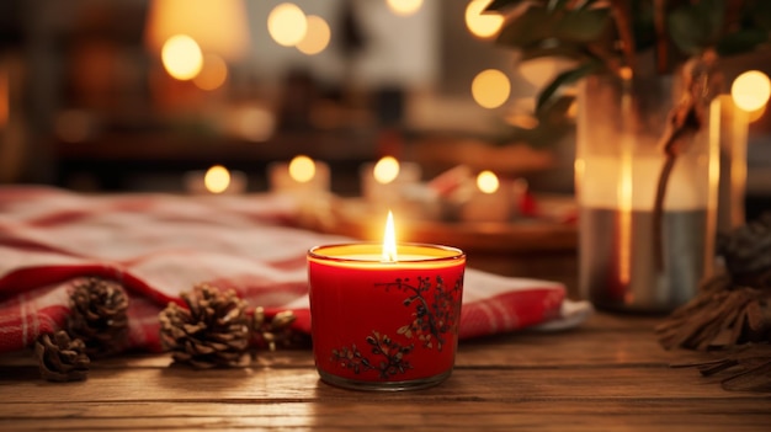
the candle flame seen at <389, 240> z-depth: 28.5 inches.
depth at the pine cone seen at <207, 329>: 29.3 inches.
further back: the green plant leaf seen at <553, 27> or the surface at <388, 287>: The green plant leaf seen at <553, 27>.
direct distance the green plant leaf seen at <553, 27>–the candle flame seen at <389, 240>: 9.0 inches.
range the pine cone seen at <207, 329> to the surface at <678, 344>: 11.3 inches.
